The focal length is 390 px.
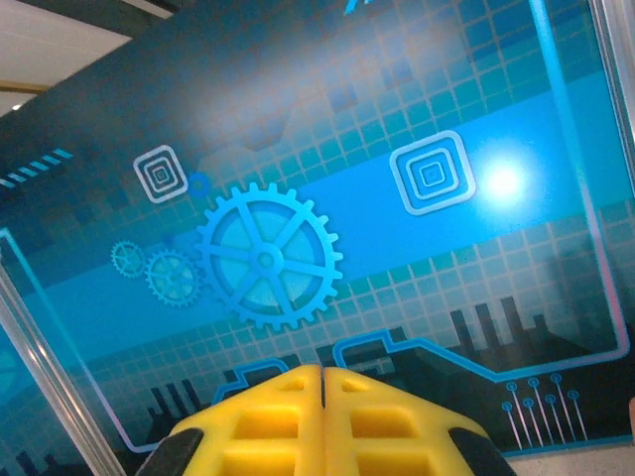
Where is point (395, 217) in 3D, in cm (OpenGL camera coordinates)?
(12.8, 4.1, -65.1)

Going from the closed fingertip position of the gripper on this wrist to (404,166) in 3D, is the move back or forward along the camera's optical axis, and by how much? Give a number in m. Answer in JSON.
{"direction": "forward", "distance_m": 0.531}

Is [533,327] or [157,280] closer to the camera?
[533,327]

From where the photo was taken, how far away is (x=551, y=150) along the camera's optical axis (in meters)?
0.57

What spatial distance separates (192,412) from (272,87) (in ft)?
2.31

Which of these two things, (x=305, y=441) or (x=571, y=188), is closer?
(x=305, y=441)

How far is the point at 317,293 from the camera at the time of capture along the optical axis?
72.2 centimetres

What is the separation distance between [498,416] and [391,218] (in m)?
0.42

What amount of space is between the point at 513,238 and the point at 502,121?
7.23 inches

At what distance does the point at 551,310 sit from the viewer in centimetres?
63.9

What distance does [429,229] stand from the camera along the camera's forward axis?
64.5 centimetres

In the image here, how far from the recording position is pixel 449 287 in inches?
26.17

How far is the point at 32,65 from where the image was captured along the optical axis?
218.7 centimetres

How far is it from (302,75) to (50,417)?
3.022 ft

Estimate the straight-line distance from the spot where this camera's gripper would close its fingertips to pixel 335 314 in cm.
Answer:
64.2

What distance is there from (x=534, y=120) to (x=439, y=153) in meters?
0.14

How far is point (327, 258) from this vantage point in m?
0.70

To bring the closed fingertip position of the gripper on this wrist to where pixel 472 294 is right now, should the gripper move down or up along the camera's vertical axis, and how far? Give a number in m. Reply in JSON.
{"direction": "down", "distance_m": 0.054}

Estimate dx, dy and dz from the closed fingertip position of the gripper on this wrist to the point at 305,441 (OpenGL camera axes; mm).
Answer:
(-4, 3, 33)

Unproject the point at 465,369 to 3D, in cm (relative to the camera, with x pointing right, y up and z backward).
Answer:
(26.6, -23.1, -70.0)

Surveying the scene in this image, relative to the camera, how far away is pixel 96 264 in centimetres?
80.4

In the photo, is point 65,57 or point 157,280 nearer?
point 157,280

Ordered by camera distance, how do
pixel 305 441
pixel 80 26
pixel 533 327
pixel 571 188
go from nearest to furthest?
1. pixel 305 441
2. pixel 571 188
3. pixel 533 327
4. pixel 80 26

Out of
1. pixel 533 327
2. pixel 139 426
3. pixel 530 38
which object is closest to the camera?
pixel 530 38

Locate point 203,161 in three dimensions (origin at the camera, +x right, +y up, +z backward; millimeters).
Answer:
(-206, 145, -694)

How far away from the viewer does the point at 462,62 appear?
56.4cm

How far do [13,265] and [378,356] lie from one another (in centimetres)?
81.1
